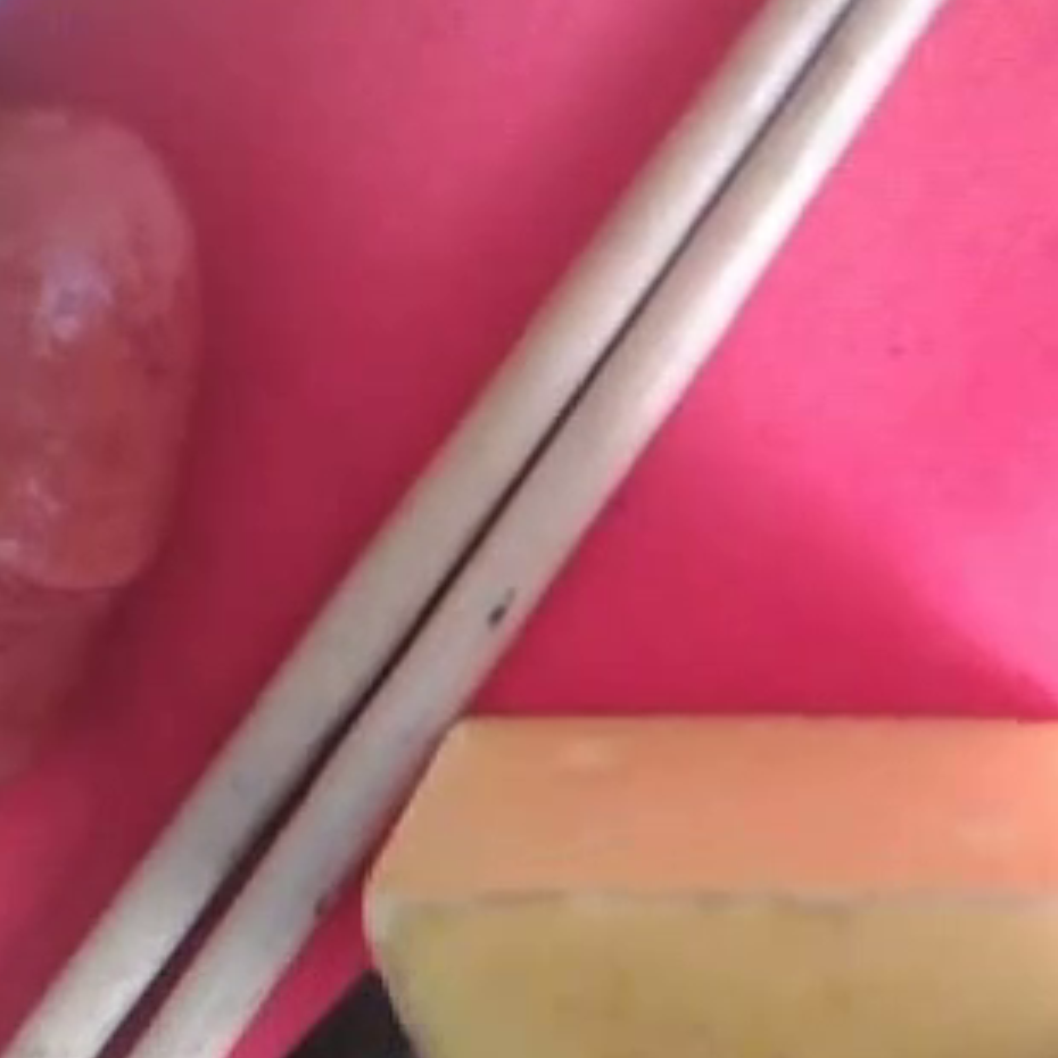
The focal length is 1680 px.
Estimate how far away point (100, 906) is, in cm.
14.9
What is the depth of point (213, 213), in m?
0.13
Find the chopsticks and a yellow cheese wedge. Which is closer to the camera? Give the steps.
Chopsticks: at (510, 561), depth ≈ 13.4 cm
Yellow cheese wedge: at (762, 1042), depth ≈ 10.7 cm
Comparison: 10.7 < 13.4
Closer: yellow cheese wedge
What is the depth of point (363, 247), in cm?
13.1
